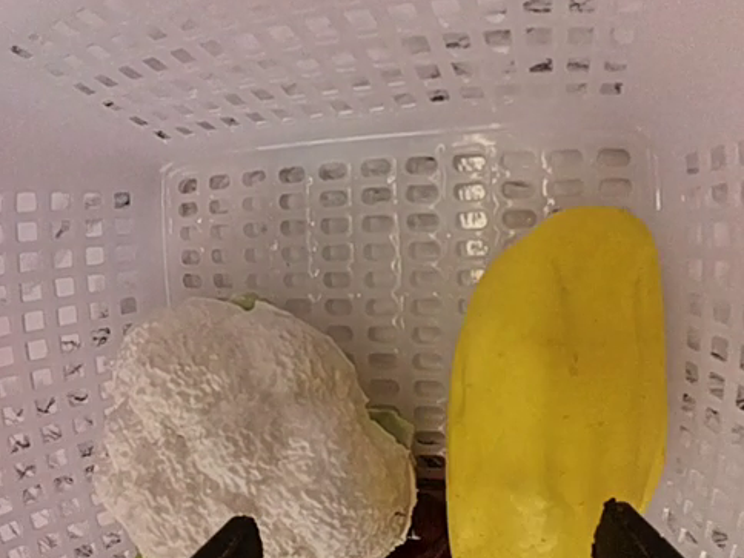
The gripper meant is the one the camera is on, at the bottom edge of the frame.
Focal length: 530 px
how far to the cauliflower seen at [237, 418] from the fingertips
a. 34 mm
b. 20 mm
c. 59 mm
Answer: c
